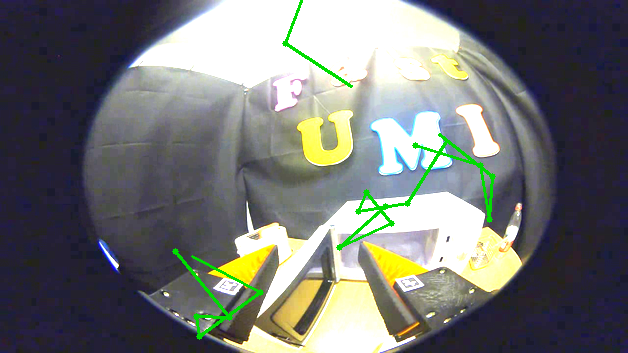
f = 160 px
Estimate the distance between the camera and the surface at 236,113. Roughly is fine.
91 centimetres
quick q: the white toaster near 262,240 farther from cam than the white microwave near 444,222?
Yes
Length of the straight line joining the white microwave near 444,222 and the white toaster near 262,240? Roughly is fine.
54 centimetres
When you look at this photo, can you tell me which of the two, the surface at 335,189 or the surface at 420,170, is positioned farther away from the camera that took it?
The surface at 335,189
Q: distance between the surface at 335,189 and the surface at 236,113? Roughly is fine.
90 centimetres
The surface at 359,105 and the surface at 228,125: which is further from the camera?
The surface at 228,125
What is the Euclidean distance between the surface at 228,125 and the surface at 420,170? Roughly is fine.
114 centimetres
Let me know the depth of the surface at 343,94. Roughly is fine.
77 centimetres
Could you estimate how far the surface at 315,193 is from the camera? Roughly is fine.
83 centimetres
